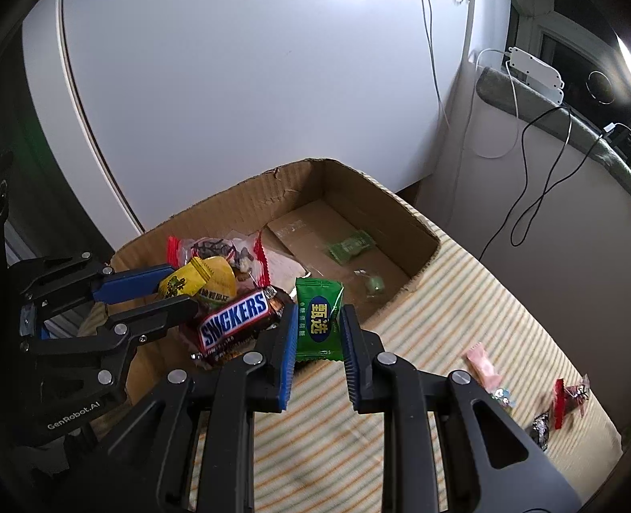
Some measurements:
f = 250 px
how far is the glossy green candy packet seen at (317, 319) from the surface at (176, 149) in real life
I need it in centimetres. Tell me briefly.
Straight line: 21.0 centimeters.
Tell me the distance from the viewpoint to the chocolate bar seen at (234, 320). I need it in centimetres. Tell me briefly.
Close to 14.7 centimeters.
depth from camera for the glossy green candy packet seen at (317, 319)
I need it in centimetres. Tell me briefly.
Somewhere near 11.9 centimeters.
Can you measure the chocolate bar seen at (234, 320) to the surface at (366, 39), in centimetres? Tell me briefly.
Roughly 34.3 centimeters.
